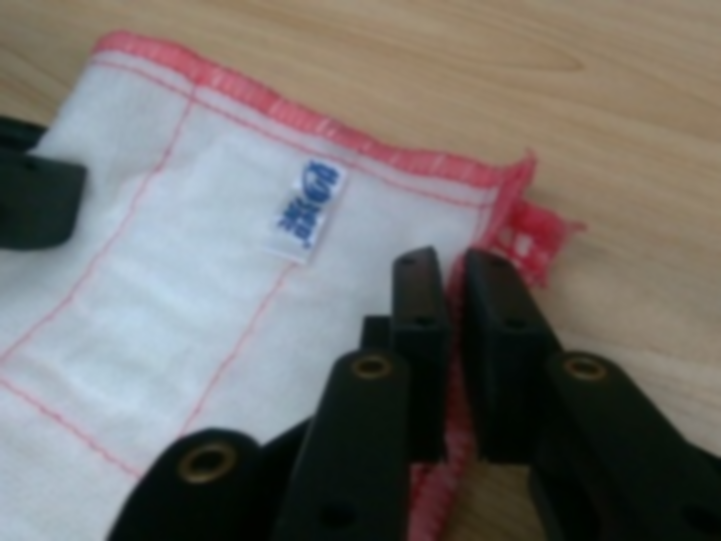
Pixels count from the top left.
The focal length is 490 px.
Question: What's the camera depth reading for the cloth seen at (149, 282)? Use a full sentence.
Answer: In camera coordinates, the cloth seen at (149, 282) has a depth of 4 inches.

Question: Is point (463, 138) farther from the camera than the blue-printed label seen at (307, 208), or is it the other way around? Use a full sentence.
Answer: Ranking point (463, 138) and the blue-printed label seen at (307, 208) by depth, the farther comes out as point (463, 138).

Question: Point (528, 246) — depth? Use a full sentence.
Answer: The distance from the camera to point (528, 246) is 4 inches.

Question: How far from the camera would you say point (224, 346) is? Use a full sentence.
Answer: The camera depth at point (224, 346) is 4 inches.

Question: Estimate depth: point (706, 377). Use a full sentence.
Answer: The range from the camera to point (706, 377) is 4 inches.

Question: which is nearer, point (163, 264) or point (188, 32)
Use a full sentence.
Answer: Between point (188, 32) and point (163, 264), the nearer to the camera turns out to be point (163, 264).

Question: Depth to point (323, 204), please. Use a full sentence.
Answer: The camera is separated from point (323, 204) by 4 inches.

